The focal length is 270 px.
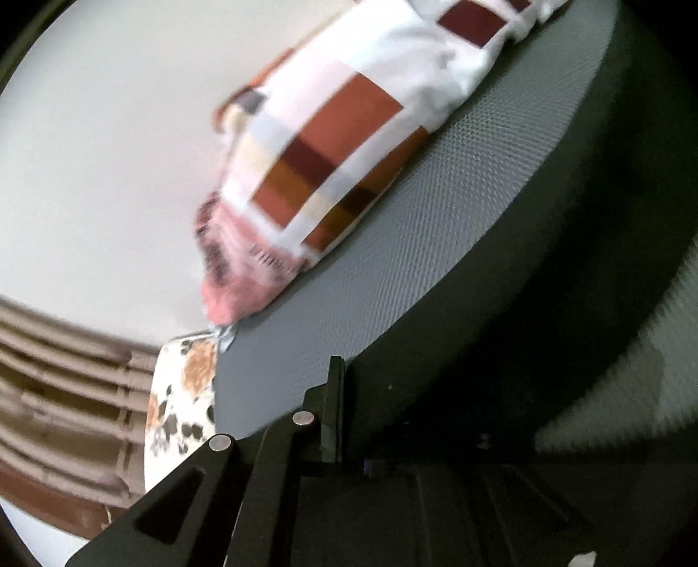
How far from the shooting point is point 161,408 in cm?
67.4

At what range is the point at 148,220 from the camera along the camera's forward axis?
45.7 cm

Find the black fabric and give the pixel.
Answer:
(545, 349)

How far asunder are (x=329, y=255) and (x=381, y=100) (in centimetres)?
18.4

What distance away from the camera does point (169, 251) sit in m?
0.55

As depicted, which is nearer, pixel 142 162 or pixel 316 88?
pixel 316 88

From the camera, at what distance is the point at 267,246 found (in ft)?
0.97

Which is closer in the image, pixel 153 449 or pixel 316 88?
pixel 316 88

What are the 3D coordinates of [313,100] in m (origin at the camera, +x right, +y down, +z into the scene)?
(-0.030, -0.167, 0.188)

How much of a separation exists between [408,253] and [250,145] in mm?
193

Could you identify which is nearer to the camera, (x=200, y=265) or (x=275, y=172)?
(x=275, y=172)

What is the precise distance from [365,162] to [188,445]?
0.83m

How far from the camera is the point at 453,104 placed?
17.5 centimetres

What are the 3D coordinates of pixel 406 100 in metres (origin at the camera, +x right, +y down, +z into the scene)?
(0.046, -0.155, 0.171)

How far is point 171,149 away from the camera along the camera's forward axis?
338 mm

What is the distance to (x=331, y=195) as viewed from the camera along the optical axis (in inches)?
9.34

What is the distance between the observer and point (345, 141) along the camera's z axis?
20.1cm

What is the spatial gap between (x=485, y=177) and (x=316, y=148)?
142mm
